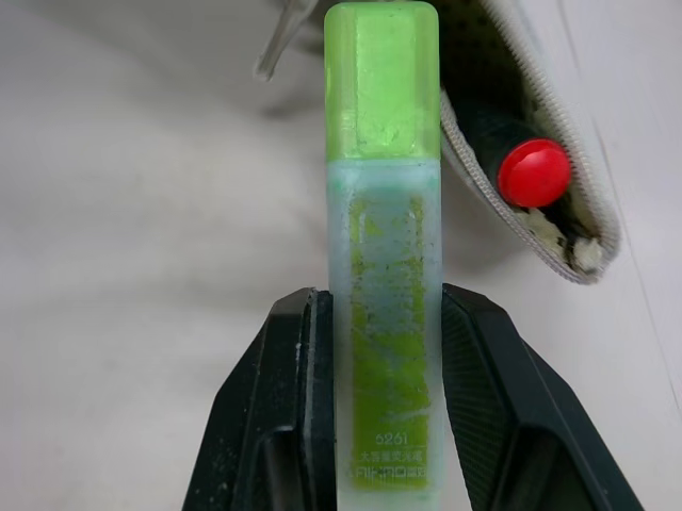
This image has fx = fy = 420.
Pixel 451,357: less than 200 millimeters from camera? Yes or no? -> yes
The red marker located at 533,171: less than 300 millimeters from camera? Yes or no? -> yes
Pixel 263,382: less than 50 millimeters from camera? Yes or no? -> no
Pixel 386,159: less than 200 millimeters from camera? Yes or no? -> yes
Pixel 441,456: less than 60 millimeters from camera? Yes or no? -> no
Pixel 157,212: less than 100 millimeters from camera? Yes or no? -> no
